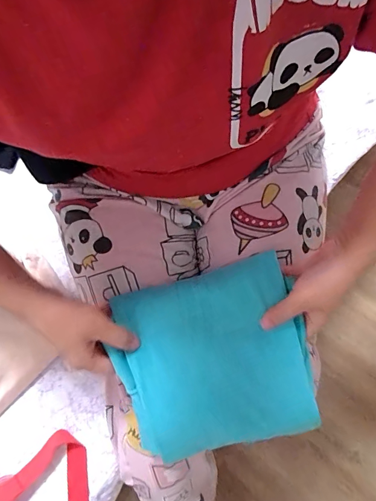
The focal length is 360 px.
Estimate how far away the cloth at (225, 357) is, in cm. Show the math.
Edges: (119, 380), (305, 324)
Actual span ≈ 20.3 cm
Span in pixels = √((305 − 119)² + (380 − 324)²) = 194 px
Depth = focal length × actual span ÷ span in pixels = 360 × 20.3 ÷ 194 = 37.7 cm
